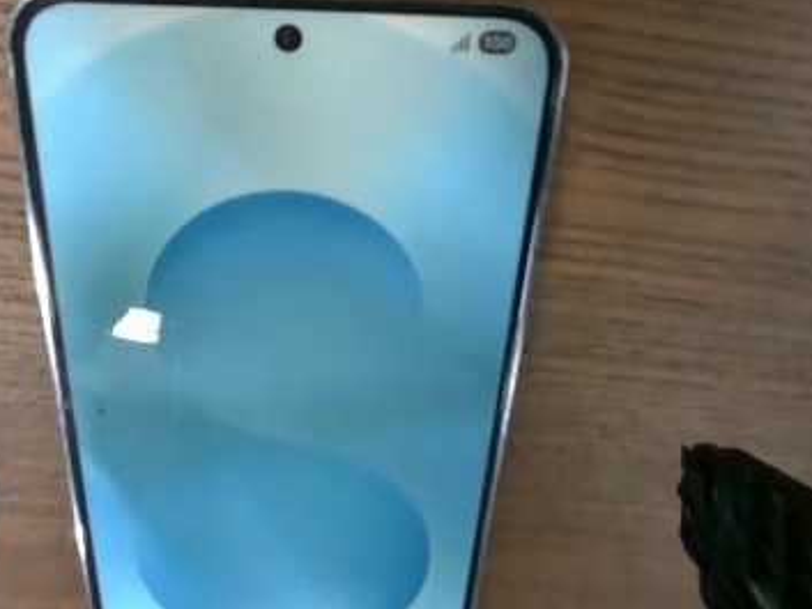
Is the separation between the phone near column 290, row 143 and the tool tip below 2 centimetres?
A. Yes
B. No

B

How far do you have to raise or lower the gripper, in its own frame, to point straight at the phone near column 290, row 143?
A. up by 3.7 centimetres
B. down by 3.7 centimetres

A

